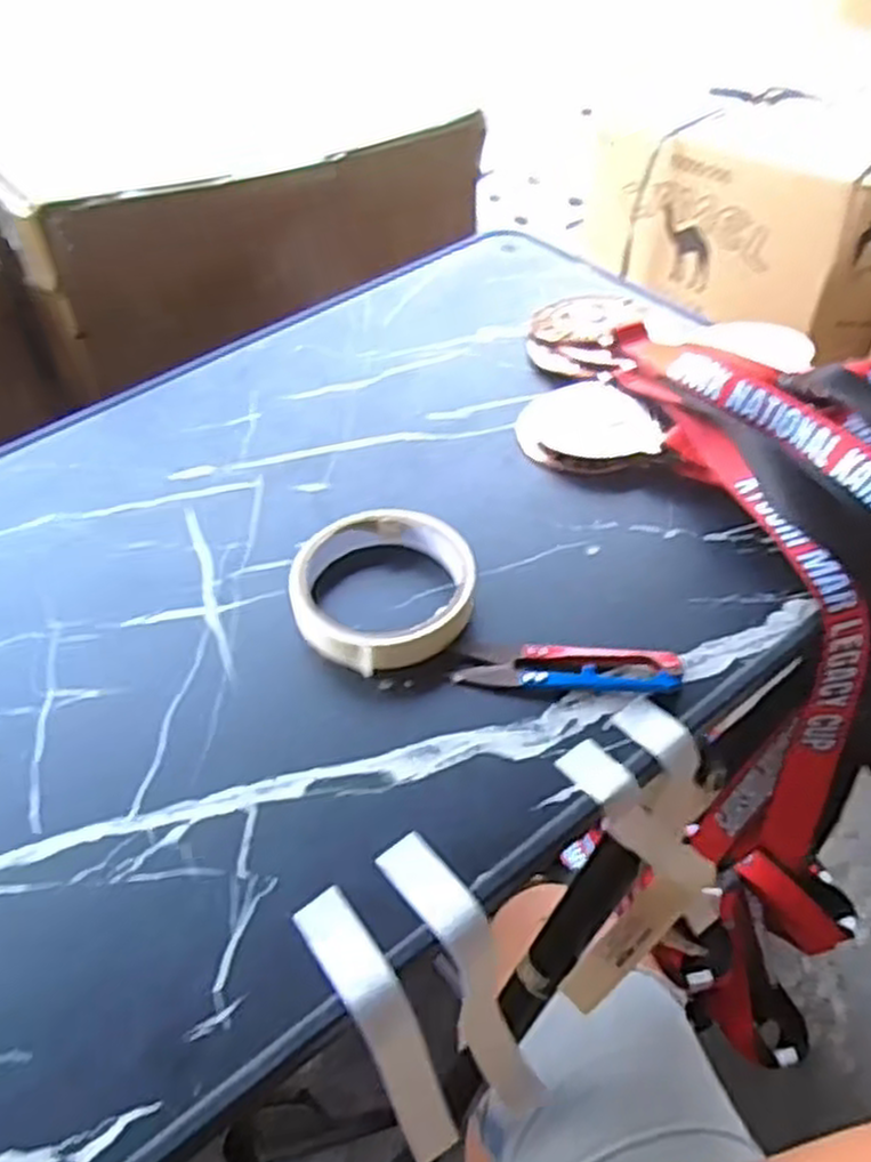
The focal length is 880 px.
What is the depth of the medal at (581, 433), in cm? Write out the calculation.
Opposite edges: (516, 440), (665, 431)
True span ≈ 8.7 cm
Span in the image = √((665 − 516)² + (440 − 431)²) = 149 px
Distance from the camera = focal length × true span / span in the image = 880 × 8.7 / 149 = 51.4 cm
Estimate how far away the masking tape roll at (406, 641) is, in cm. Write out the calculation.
Opposite edges: (287, 591), (475, 591)
True span ≈ 9.3 cm
Span in the image = 475 − 287 = 188 px
Distance from the camera = focal length × true span / span in the image = 880 × 9.3 / 188 = 43.5 cm
